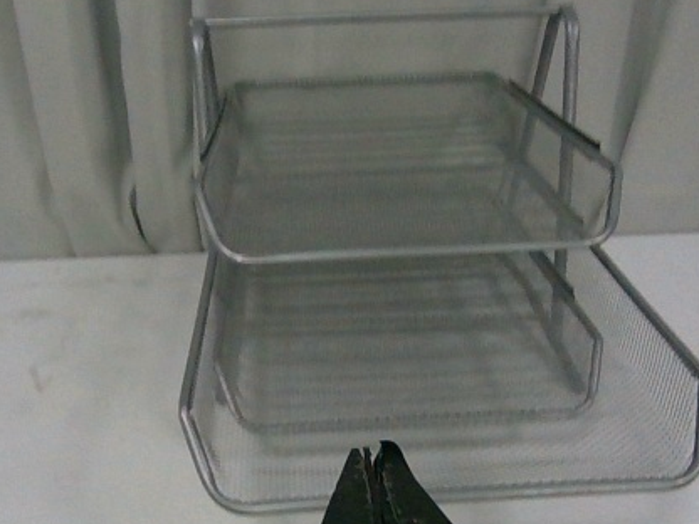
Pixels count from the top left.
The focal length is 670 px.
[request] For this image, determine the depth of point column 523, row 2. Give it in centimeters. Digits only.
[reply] 64.9
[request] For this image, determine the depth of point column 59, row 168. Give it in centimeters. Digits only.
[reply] 65.8
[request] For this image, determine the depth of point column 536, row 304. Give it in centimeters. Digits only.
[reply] 64.1
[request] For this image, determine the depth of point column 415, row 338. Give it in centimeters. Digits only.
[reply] 58.7
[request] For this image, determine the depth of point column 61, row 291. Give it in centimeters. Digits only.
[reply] 64.8
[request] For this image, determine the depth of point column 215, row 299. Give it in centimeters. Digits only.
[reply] 45.7
